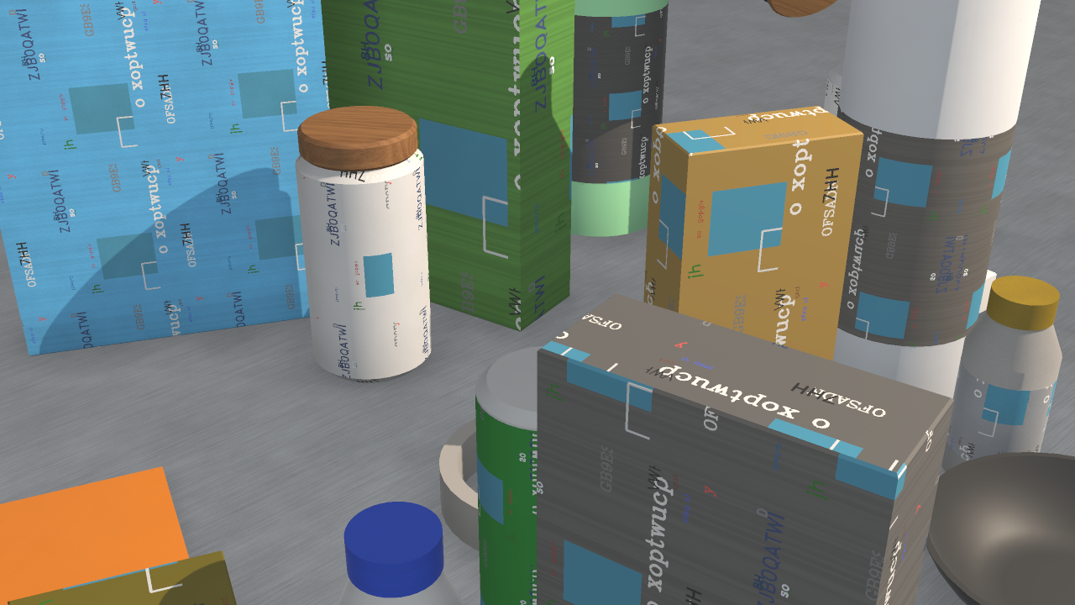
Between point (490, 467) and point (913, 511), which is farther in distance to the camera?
point (490, 467)

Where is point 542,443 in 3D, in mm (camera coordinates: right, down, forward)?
(2, 39, 340)

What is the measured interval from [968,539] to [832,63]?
0.757 meters

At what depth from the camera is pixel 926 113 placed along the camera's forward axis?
0.579 m

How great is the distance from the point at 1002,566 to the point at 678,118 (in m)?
0.604

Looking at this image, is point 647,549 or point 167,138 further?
point 167,138

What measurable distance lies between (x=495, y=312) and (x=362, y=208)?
0.459 feet

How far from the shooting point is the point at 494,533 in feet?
1.448

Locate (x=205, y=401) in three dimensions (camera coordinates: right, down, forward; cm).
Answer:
(-18.1, 5.4, 66.2)

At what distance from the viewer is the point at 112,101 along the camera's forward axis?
0.652 meters

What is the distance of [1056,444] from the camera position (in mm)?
628

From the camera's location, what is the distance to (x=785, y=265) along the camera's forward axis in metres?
0.546

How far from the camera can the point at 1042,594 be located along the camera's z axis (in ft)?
1.713

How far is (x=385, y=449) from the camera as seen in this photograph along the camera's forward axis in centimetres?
62.3

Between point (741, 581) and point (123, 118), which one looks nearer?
point (741, 581)

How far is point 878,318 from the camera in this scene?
0.635m

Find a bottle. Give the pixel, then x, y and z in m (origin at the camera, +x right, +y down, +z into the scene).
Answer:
[1006, 373], at (0.216, 0.033, 0.560)

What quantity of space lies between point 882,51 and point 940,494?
209 mm
